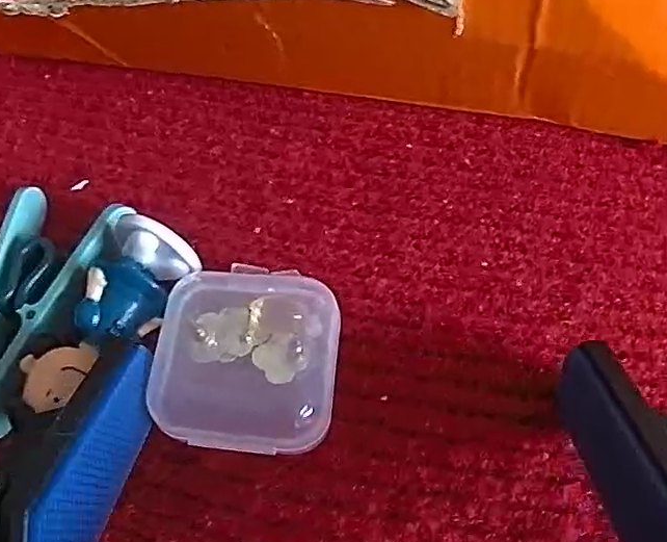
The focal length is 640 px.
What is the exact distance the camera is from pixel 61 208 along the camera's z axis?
0.486 ft

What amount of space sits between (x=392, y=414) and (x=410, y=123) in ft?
0.24

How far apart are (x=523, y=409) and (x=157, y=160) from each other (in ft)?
0.34

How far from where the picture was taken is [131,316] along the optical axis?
11.5 cm

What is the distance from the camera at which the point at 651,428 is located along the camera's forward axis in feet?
0.27

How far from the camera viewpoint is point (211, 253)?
13.9 cm

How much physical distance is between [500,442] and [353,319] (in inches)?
1.49

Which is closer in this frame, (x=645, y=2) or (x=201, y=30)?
(x=645, y=2)

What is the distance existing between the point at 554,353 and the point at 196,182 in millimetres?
89

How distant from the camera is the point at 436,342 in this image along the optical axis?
12.5cm

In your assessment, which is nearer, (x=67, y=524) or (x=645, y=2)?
(x=67, y=524)

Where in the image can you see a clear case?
(244, 359)

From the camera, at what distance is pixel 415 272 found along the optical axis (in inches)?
5.24

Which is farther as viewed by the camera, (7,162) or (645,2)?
(7,162)

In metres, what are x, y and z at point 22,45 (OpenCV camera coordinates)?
(-0.100, -0.068, 0.176)

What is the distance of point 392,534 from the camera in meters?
0.11

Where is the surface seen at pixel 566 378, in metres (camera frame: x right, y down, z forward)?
(0.041, 0.020, 0.109)

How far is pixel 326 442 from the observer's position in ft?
0.38
